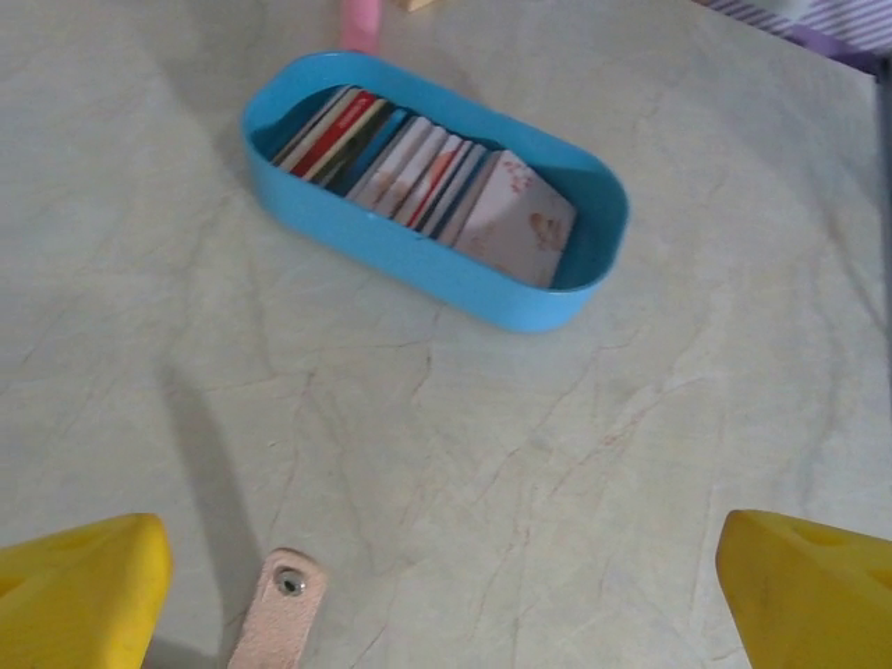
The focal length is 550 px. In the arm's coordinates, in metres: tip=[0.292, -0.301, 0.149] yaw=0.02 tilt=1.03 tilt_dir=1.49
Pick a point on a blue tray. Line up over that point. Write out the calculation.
Blue tray: at (364, 236)
Going straight down, the gripper lands at: (382, 619)
Offset right in the image ≈ -0.019 m
Offset up in the image ≈ 0.152 m
Image right, in the arm's axes = (cos(yaw), sin(yaw)) = (cos(0.02), sin(0.02)) = (1.000, 0.020)
Image up, in the arm's axes = (-sin(yaw), cos(yaw)) = (-0.020, 1.000)
Move = offset right * image right + offset up * image up = -0.019 * (1.000, 0.020) + 0.152 * (-0.020, 1.000) = (-0.022, 0.152) m
New position = tip + move = (0.292, -0.301) + (-0.022, 0.152) = (0.270, -0.149) m
Length of the move = sqrt((-0.022)^2 + 0.152^2) = 0.154 m
Lined up to begin with (within 0.02 m)? 0.154 >= 0.02, so no
